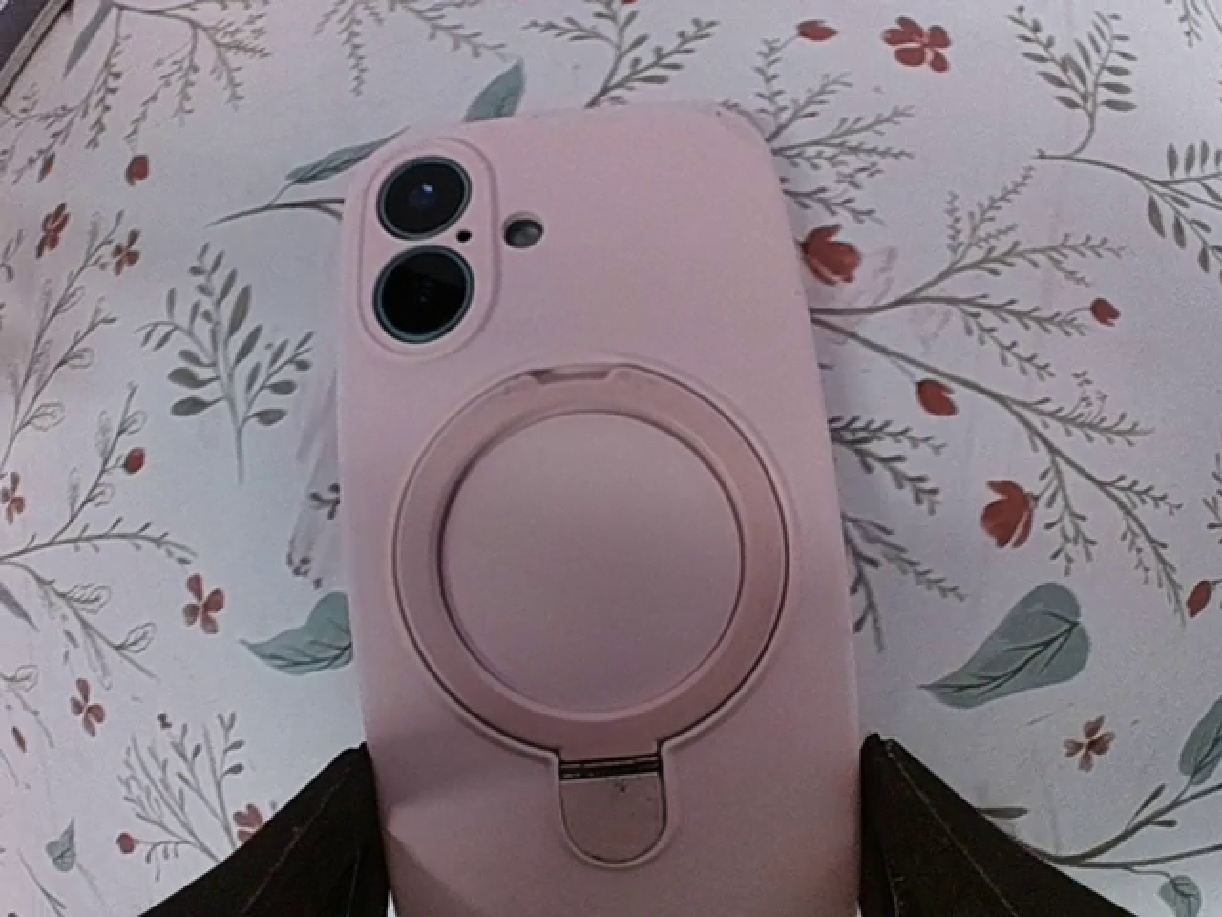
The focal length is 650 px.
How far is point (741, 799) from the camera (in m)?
0.083
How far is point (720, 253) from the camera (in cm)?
9.6
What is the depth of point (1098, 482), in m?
0.098
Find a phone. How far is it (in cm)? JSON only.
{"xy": [596, 553], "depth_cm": 9.0}
